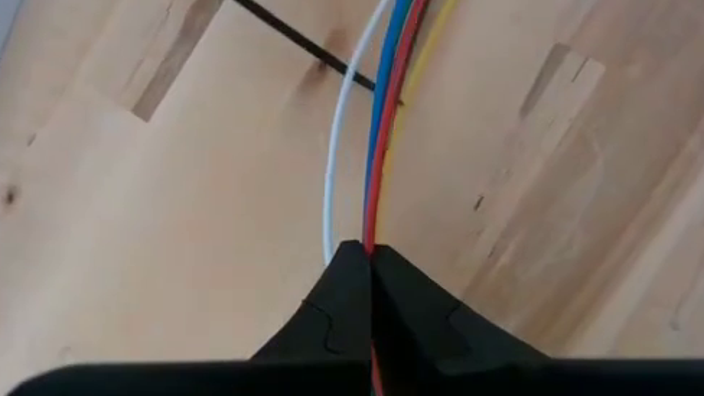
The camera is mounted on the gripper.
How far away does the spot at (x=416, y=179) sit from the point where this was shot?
16.1 centimetres.

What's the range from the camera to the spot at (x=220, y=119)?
17.6 centimetres.

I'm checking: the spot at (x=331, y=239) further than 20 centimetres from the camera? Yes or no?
No.

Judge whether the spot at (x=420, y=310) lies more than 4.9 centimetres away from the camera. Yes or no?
Yes.

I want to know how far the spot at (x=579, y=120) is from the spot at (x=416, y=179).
5.6 centimetres.

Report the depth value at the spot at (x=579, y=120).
15.4 centimetres.

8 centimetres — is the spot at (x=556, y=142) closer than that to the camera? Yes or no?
No.

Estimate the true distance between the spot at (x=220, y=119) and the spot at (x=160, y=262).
5.9 centimetres.

